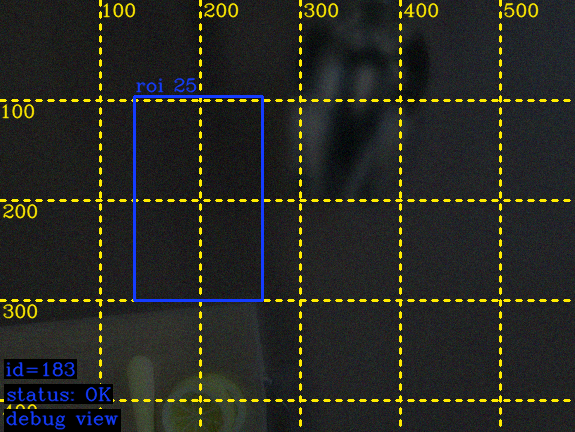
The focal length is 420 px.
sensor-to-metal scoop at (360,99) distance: 12.3 inches.
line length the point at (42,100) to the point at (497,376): 17.8 inches.
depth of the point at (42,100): 14.4 inches.
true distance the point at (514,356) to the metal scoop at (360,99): 9.4 inches.
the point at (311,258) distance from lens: 13.7 inches.
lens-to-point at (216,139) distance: 13.8 inches.
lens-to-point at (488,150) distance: 12.9 inches.
